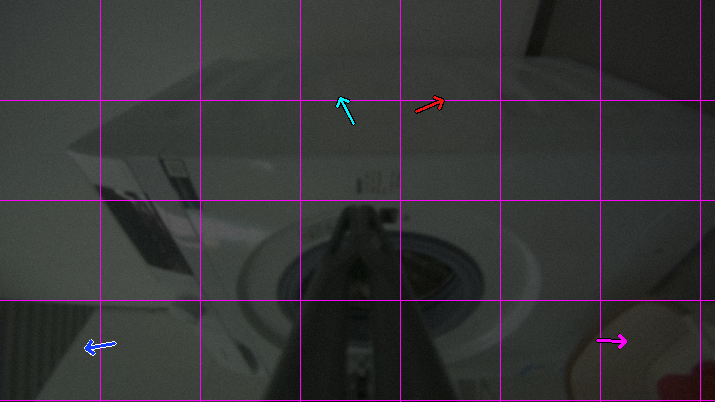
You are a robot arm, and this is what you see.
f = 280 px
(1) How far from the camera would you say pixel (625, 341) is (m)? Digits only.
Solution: 0.418
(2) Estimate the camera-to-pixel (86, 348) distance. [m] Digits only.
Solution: 1.243
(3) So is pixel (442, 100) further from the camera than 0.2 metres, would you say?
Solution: Yes.
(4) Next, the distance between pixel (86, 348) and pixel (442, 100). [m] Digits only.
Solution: 1.857
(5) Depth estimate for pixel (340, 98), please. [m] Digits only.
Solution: 0.427
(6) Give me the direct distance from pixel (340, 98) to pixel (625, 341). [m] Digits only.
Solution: 0.596
